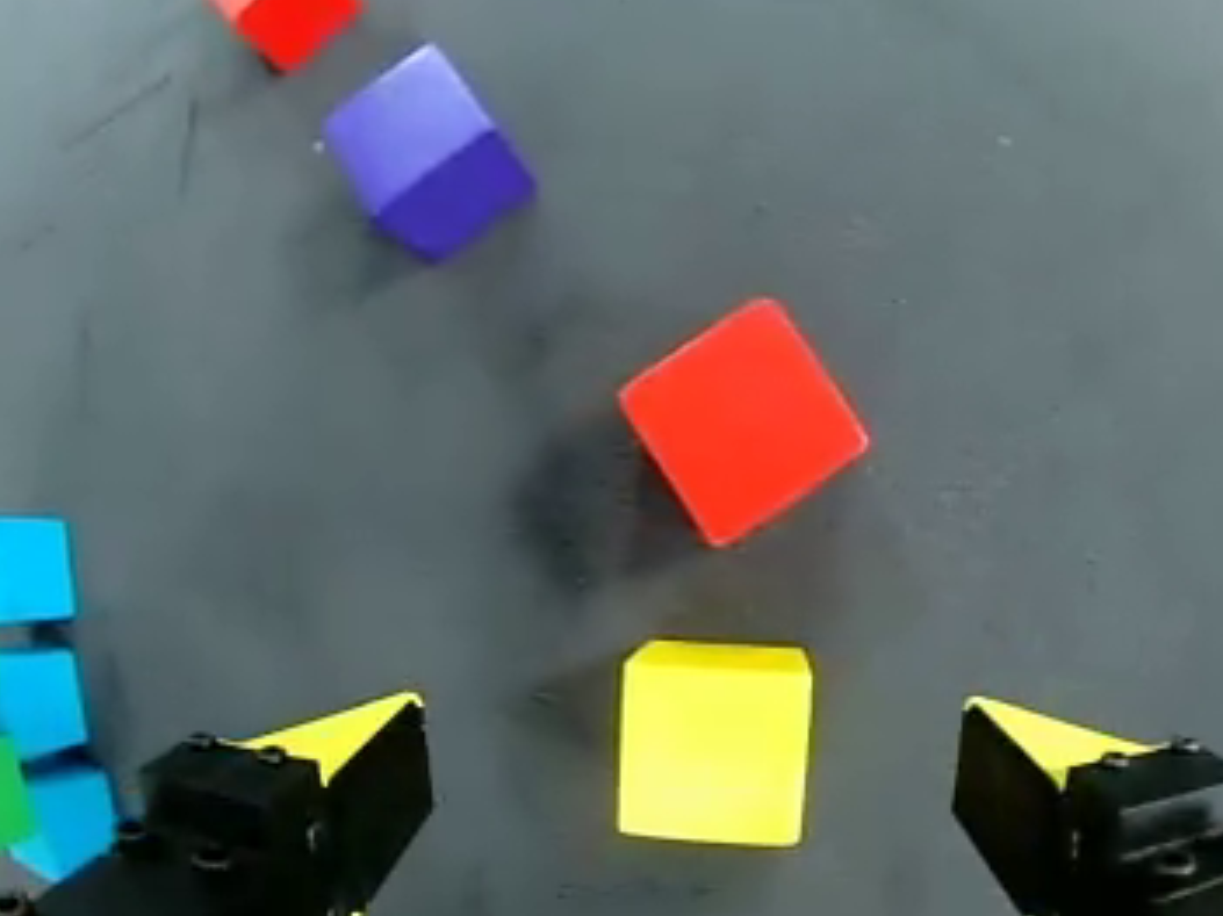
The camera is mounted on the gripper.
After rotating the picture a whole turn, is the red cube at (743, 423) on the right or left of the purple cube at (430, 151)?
right
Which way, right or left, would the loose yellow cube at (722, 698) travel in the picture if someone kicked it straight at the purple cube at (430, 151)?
left
